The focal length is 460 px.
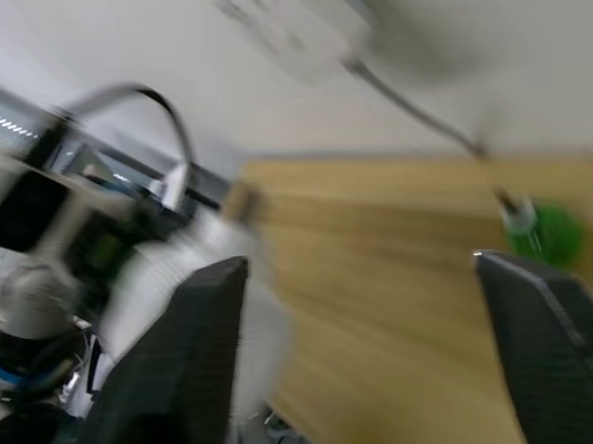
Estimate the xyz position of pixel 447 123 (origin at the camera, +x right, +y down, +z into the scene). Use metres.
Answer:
(0.136, -0.089, 0.407)

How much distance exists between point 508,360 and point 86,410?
73 millimetres

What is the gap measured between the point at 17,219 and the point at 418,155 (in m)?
0.354

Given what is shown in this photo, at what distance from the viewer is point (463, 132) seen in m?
0.419

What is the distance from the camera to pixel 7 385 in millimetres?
376

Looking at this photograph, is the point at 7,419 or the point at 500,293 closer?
the point at 500,293

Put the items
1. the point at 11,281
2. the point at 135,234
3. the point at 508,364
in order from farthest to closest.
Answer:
the point at 11,281
the point at 135,234
the point at 508,364

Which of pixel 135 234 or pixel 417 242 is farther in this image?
pixel 417 242

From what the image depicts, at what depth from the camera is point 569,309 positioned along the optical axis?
69 millimetres

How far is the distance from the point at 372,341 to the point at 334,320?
0.190 feet

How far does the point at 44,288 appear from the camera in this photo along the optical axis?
1.170 feet

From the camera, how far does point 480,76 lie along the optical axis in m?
0.334

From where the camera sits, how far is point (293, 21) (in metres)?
0.290

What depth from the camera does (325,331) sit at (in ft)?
1.505

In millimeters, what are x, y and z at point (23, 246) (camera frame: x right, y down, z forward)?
(-132, 12, 229)

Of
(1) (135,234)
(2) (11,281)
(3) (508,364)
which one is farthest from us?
(2) (11,281)

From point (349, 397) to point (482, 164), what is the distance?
9.24 inches

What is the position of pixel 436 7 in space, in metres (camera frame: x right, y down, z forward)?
(0.090, -0.138, 0.289)

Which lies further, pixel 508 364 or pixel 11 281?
pixel 11 281

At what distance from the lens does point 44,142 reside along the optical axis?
0.236 metres

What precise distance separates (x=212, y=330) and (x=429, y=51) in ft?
1.033

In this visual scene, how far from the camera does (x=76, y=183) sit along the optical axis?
0.801ft

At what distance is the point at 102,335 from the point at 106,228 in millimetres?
57
